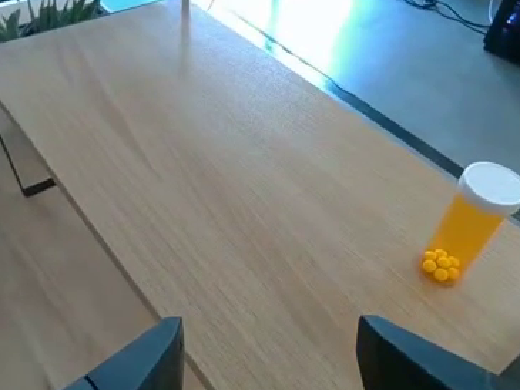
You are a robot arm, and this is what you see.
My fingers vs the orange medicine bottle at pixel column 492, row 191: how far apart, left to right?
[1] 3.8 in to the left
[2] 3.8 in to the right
[2]

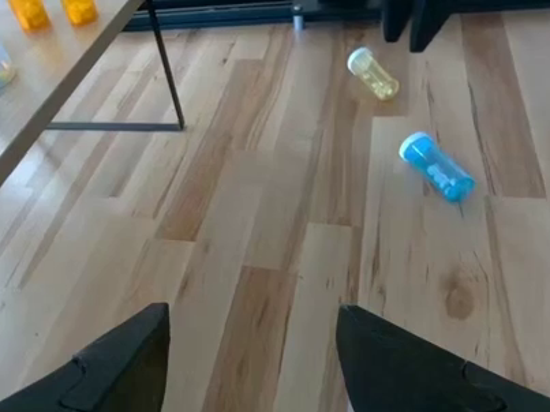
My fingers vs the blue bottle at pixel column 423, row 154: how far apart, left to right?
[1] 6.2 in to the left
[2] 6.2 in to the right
[2]

